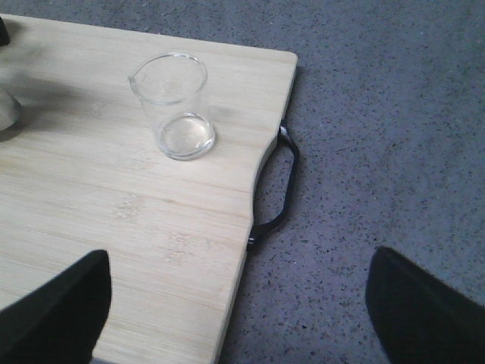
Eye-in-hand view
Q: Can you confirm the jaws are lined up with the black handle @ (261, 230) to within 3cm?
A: No.
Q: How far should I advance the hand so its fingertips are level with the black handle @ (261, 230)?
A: Roughly 11.3cm ahead of the tips.
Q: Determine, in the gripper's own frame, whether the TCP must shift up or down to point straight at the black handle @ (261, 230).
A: It's down.
